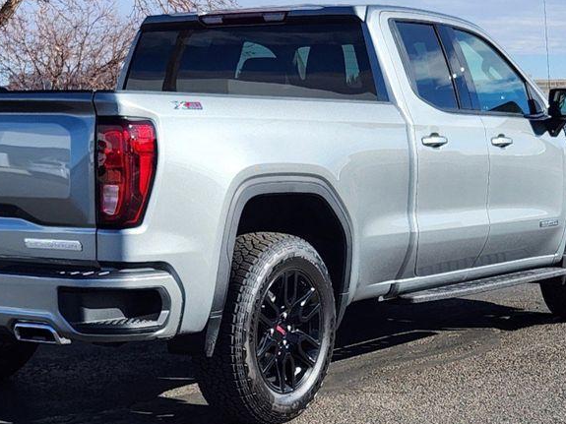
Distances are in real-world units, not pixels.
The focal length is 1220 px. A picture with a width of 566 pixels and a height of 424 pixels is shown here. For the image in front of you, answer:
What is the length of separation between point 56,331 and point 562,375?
3030 millimetres

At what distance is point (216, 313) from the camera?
17.1 feet

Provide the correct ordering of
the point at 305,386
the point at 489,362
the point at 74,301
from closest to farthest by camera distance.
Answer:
the point at 74,301 → the point at 305,386 → the point at 489,362

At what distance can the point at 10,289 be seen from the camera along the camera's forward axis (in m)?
4.91

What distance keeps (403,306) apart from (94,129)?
4.74 meters

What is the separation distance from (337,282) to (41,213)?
179 centimetres

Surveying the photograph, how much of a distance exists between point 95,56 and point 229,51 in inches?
487

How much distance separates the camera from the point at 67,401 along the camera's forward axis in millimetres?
6147

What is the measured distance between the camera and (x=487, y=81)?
24.6ft

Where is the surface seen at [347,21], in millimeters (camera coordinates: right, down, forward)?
(353, -1040, 6685)

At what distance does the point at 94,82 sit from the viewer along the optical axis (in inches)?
610

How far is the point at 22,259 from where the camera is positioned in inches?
195

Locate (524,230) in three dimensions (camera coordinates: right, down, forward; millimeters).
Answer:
(1458, 114, 7443)

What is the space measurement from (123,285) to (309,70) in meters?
2.39

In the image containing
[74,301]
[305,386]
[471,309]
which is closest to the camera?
[74,301]

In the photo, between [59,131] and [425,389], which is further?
[425,389]

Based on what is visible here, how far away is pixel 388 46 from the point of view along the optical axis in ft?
21.9

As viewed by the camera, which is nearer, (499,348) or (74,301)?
(74,301)

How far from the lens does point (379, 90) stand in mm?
6551

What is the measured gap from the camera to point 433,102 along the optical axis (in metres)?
6.82

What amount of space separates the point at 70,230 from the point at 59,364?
2378 mm

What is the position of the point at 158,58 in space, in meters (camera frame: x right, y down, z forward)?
(-0.74, -0.91, 7.26)

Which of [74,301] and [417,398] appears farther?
[417,398]
